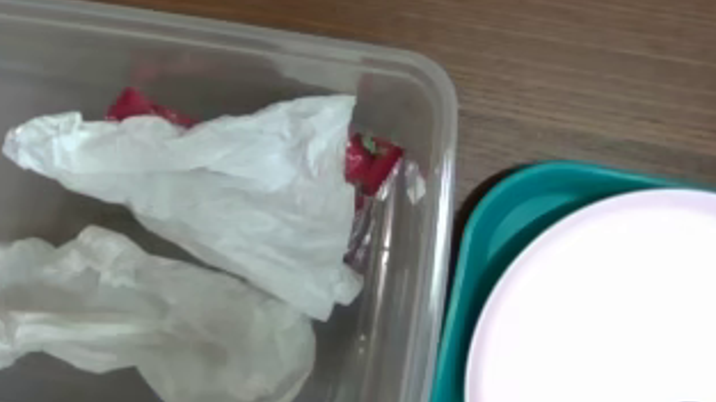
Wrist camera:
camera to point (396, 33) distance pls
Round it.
0.37 metres
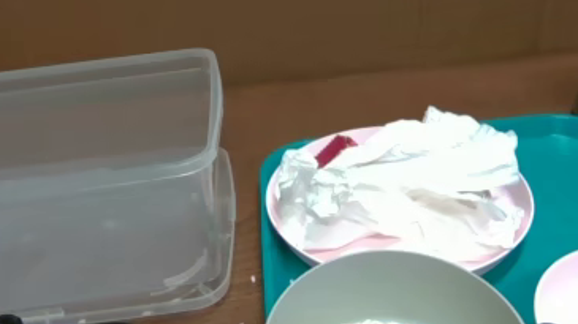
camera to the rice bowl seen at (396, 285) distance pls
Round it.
0.28 metres
